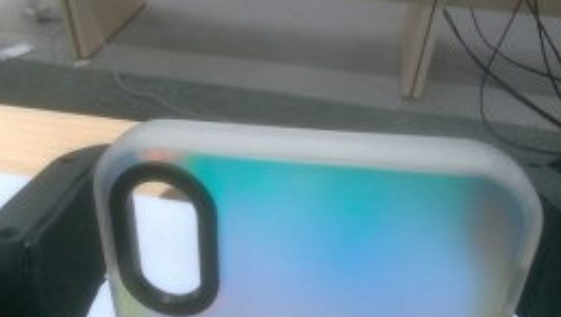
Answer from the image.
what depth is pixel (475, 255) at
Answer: 0.073 m
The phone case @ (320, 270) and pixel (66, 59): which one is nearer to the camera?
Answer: The phone case @ (320, 270)
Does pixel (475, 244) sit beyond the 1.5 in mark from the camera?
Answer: Yes
